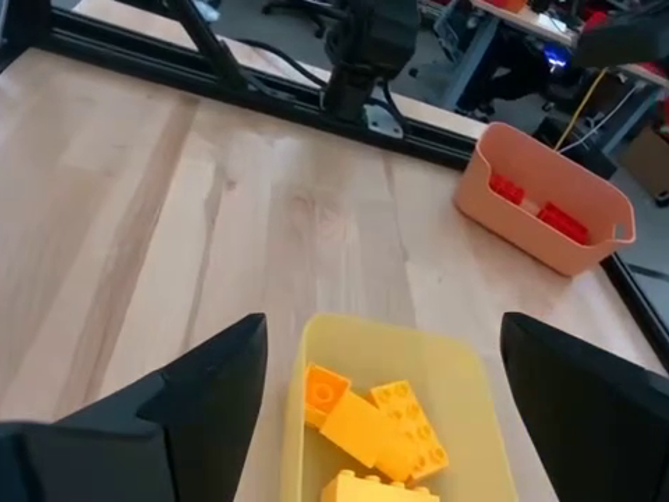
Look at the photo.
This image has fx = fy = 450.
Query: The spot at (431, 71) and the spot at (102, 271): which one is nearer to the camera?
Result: The spot at (102, 271).
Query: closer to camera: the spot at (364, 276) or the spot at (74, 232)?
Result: The spot at (74, 232).
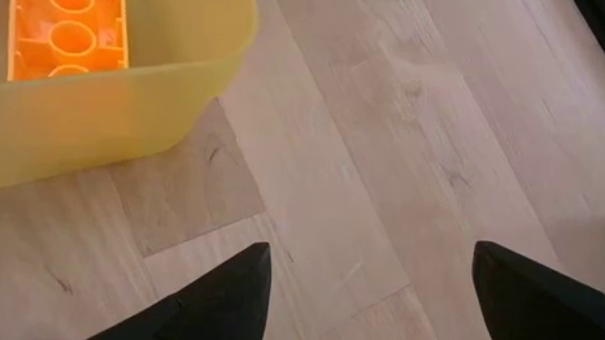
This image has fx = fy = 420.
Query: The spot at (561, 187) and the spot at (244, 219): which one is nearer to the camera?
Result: The spot at (244, 219).
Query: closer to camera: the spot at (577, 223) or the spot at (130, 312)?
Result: The spot at (130, 312).
